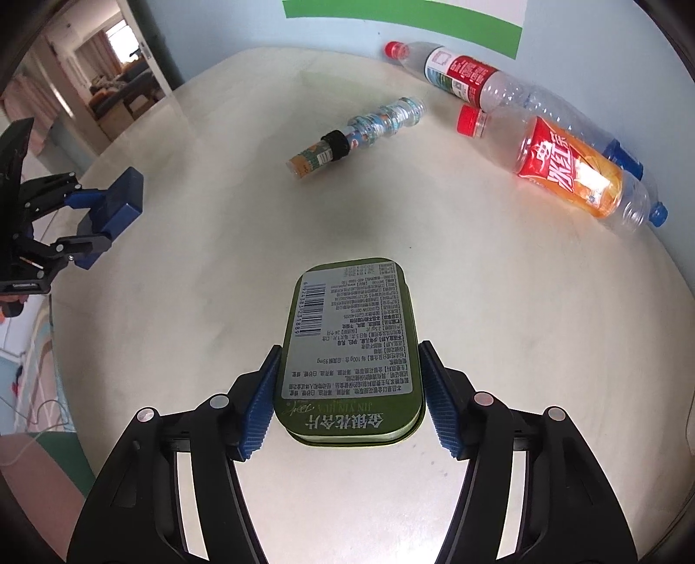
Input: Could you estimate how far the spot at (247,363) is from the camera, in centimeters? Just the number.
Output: 16.1
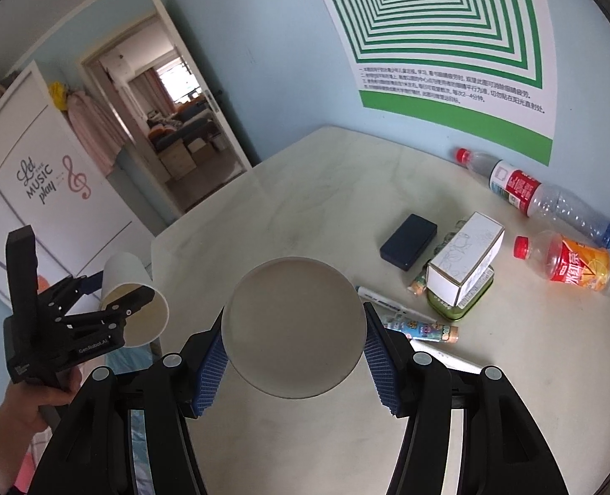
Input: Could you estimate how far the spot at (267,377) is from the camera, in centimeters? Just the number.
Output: 8.2
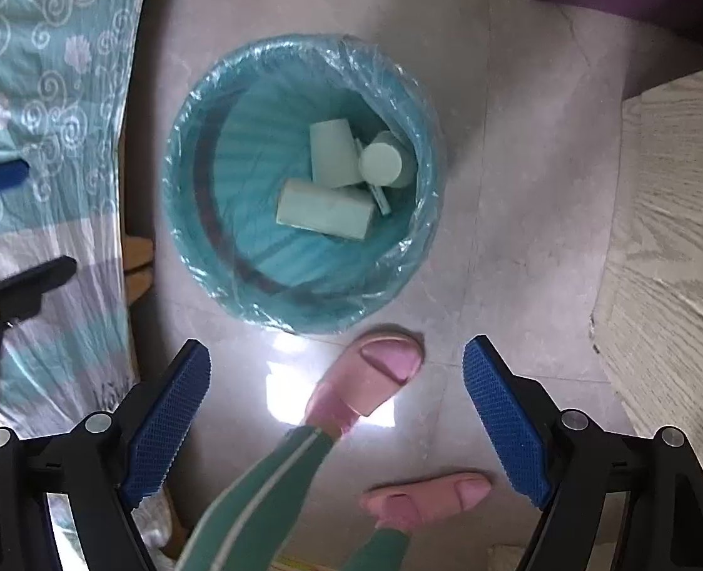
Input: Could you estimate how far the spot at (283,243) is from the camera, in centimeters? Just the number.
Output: 43.0
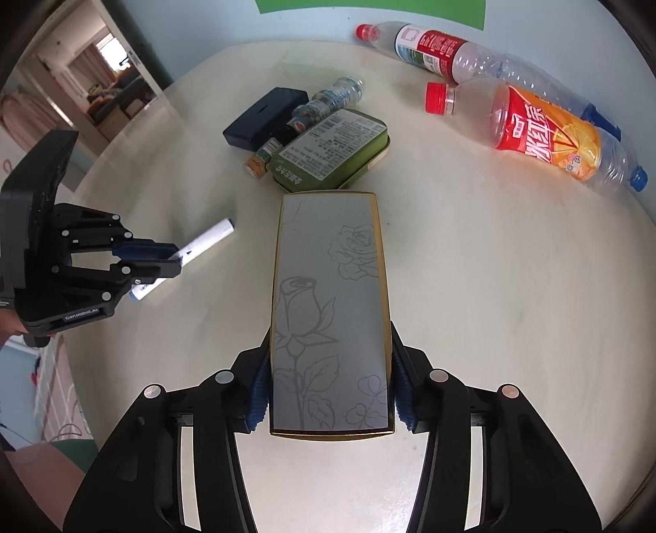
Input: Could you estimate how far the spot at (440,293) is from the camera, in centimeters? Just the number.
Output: 14.3
